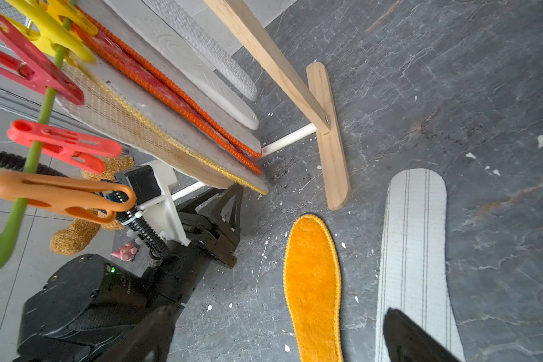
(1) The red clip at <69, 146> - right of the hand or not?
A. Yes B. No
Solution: B
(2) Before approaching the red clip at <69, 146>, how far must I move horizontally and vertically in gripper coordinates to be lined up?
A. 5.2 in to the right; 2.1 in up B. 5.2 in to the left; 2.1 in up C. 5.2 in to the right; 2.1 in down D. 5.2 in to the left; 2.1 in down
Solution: B
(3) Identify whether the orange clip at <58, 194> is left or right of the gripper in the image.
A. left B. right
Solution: A
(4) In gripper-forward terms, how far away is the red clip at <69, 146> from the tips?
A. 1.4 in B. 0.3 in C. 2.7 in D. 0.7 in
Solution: C
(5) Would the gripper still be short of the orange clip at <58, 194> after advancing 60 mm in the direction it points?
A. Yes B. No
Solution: B
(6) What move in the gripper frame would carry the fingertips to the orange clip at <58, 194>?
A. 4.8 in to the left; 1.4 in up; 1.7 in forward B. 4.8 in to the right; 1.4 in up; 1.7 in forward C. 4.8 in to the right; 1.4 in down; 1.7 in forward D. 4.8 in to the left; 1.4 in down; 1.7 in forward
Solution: A
